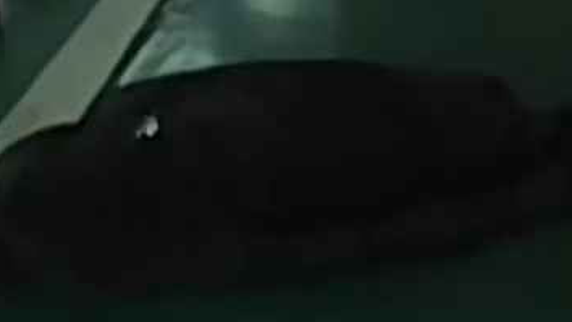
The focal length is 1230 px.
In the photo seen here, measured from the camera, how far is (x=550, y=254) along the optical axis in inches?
24.01

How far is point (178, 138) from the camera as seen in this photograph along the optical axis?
0.656 metres

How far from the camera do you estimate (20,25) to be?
117.3cm

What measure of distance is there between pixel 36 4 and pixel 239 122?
1.877ft

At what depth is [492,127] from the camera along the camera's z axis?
2.070 ft

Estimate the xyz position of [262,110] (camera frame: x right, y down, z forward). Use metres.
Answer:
(-0.012, -0.027, 0.656)

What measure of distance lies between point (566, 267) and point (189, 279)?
0.621ft

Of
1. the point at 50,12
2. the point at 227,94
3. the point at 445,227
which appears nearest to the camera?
the point at 445,227

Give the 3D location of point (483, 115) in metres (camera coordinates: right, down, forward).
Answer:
(0.103, -0.023, 0.634)

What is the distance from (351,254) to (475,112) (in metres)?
0.103

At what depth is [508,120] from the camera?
63.3cm

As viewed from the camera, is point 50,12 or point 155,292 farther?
point 50,12

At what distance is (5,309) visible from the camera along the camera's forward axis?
598 millimetres

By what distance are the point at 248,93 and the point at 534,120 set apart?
15.4 cm

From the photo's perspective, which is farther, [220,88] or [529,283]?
[220,88]

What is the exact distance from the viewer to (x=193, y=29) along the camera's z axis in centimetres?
92.4

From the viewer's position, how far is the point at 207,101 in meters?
0.666

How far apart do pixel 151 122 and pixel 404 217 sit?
0.516ft

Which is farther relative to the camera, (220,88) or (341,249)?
(220,88)

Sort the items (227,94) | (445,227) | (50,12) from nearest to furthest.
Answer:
1. (445,227)
2. (227,94)
3. (50,12)

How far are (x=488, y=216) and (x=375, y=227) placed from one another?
55mm

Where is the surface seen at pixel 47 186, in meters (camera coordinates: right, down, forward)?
(-0.118, 0.013, 0.615)

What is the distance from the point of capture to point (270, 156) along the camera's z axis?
642 mm
